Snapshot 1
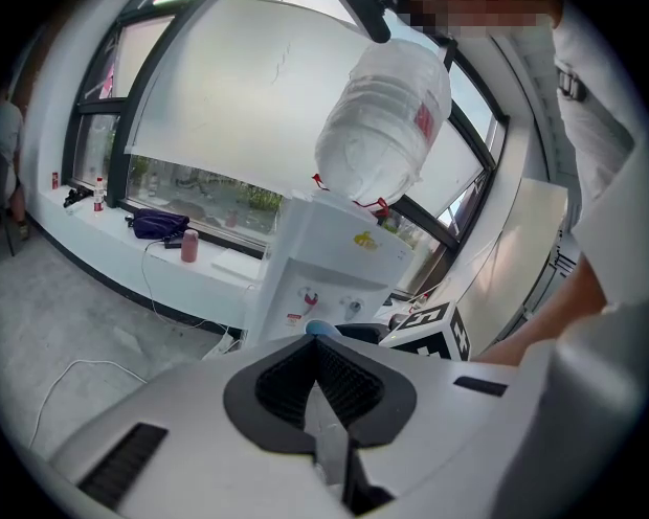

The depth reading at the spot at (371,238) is 10.7 inches.
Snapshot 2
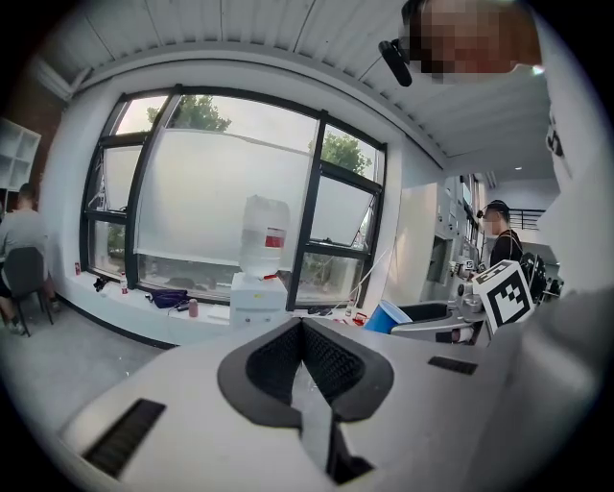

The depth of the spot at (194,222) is 44.0 inches.
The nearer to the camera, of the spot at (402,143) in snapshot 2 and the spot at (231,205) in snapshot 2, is the spot at (231,205) in snapshot 2.
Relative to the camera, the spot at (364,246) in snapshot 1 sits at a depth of 10.9 inches.
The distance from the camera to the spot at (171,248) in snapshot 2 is 42.1 inches.
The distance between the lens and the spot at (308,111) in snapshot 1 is 25.2 inches.
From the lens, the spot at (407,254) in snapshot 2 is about 50.2 inches away.
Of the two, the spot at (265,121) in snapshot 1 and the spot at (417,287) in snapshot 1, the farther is the spot at (417,287) in snapshot 1.
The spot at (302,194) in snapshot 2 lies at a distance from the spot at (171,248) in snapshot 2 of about 54.3 inches.
